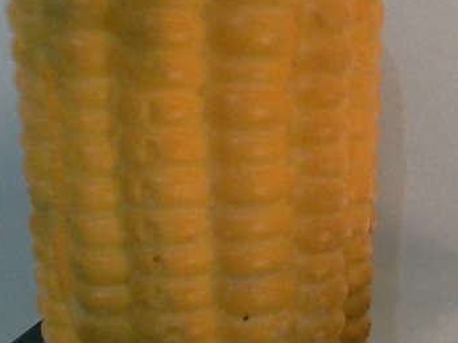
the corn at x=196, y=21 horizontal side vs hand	left
